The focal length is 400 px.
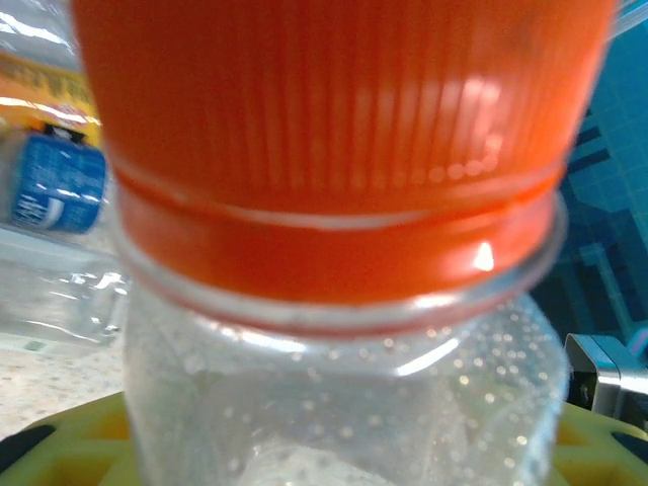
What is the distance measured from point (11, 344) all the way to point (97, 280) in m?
0.069

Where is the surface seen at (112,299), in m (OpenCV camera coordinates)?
(-0.123, 0.033, 0.228)

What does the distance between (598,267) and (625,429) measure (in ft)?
2.320

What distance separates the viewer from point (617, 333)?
24.27 inches

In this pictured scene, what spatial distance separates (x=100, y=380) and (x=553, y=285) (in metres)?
0.693

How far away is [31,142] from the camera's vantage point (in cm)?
24.4

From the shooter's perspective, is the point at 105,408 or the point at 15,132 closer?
the point at 105,408

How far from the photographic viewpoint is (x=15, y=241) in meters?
0.201

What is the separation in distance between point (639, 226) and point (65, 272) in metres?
0.753

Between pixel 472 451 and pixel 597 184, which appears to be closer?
pixel 472 451

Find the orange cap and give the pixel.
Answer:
(334, 133)

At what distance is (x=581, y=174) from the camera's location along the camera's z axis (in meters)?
0.673

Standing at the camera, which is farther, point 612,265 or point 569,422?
point 612,265

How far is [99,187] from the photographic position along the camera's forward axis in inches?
10.35

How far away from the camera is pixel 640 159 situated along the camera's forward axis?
0.620 metres

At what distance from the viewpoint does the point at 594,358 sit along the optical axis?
19.2cm

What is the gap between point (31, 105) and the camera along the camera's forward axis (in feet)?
0.832

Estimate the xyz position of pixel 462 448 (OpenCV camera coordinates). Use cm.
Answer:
(2.4, 3.6, 6.8)
